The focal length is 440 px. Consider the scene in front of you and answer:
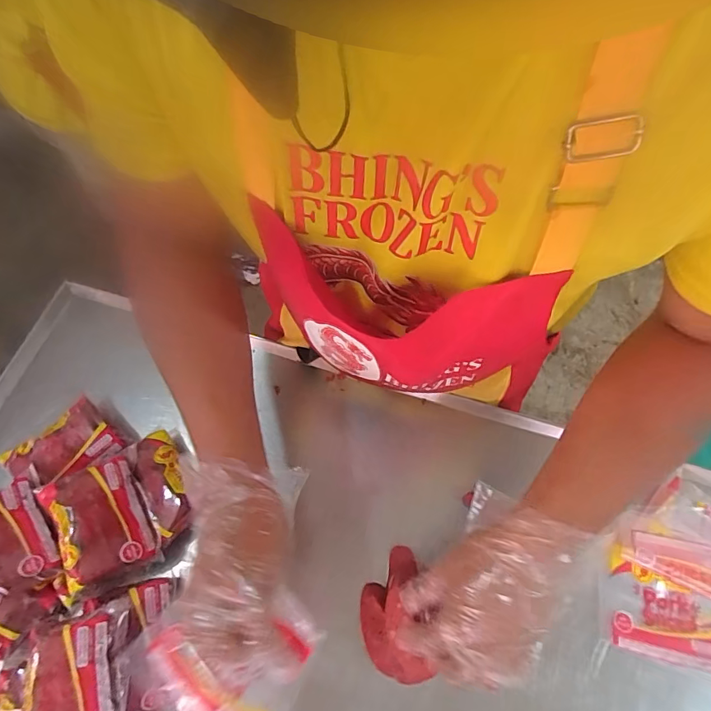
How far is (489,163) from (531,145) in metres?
0.021

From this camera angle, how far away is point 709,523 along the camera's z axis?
562 mm

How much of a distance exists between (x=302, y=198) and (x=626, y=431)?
0.325 metres

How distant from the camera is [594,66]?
0.190m

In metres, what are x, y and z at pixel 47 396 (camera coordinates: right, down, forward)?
(-0.441, 0.059, 0.626)

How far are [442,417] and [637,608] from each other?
1.085ft

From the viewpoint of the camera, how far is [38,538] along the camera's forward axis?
0.492 m

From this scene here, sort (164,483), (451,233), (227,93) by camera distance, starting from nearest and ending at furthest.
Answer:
(227,93) → (451,233) → (164,483)

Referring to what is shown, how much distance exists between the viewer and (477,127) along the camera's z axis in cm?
22.2

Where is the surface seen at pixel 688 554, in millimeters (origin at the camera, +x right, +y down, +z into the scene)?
(395, 235, 534)

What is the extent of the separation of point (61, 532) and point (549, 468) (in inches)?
20.39

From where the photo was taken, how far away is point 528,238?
0.257 m

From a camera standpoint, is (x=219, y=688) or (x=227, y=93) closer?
(x=227, y=93)

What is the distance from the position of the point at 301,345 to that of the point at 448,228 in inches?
15.05

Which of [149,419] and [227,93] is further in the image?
[149,419]

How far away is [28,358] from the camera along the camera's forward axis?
0.642m

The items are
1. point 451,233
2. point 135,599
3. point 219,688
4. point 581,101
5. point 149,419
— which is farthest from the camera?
point 149,419

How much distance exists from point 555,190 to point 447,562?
1.165 feet

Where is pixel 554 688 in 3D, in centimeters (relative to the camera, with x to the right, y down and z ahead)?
(22.2, 37.1, 49.8)

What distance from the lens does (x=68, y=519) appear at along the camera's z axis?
1.598 feet

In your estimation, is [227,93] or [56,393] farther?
[56,393]

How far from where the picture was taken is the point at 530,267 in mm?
275

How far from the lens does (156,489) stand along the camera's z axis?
0.541 metres
